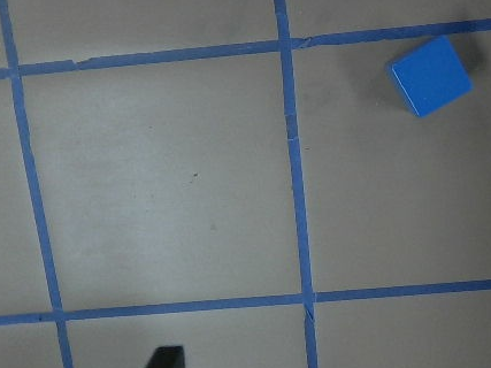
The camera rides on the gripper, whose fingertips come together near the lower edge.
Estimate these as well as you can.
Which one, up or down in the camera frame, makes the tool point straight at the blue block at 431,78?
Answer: up
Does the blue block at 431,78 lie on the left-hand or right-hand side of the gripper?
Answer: right
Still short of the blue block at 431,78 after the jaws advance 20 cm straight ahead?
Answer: Yes
